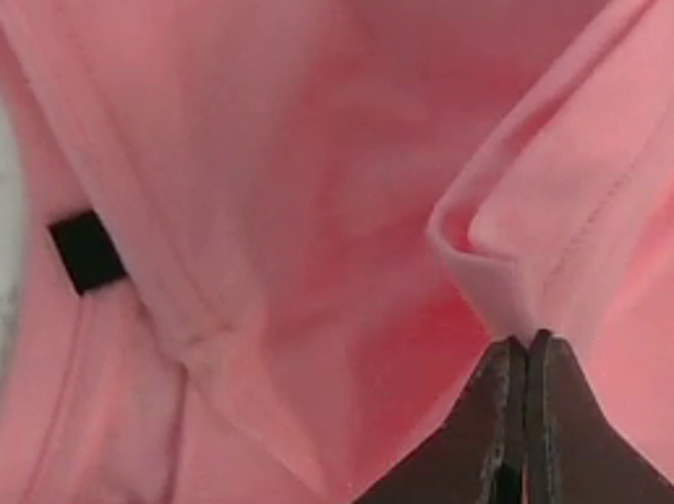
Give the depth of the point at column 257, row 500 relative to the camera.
238 mm

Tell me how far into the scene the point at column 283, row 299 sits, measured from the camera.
231 mm

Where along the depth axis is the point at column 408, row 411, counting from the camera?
241 mm

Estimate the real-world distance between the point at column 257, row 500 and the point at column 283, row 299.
46 mm

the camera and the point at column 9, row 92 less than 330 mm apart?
yes

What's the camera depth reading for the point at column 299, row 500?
238 mm

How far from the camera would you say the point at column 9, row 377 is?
228 mm

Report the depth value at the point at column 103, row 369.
232 mm

